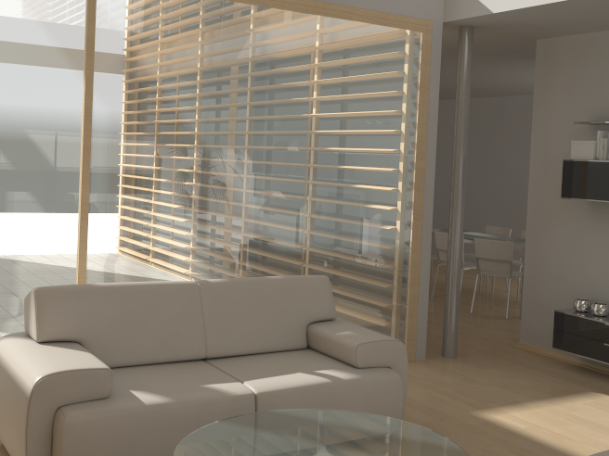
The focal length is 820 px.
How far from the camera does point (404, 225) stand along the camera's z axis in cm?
640

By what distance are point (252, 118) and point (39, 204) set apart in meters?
1.51

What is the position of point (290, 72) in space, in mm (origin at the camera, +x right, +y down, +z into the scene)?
(-101, -1096, 5771)

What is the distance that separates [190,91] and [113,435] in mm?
2475

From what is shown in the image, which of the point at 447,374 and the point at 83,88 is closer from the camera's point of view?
the point at 83,88

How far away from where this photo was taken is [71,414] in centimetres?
368

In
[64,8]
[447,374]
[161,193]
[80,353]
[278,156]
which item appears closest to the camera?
[80,353]

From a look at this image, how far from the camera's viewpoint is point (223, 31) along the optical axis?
5490mm

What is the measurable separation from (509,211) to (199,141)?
810 cm

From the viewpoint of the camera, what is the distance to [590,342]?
617cm

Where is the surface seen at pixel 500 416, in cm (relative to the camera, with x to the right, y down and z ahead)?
(124, 119, 518)

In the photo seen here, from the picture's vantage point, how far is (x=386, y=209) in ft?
20.7

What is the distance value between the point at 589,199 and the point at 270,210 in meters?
2.43

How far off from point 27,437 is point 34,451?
7 cm

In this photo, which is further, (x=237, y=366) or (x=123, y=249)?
(x=123, y=249)

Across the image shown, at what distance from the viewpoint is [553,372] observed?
636cm

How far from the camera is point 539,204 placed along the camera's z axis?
6998 mm

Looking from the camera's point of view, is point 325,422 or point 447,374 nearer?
point 325,422

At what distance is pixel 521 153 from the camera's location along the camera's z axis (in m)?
12.4

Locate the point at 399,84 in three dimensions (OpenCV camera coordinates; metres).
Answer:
(0.73, -1.10, 6.26)

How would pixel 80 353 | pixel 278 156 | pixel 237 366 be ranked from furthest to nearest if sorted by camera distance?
1. pixel 278 156
2. pixel 237 366
3. pixel 80 353

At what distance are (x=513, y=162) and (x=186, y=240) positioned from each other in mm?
8124

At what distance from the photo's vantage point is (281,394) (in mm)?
4151
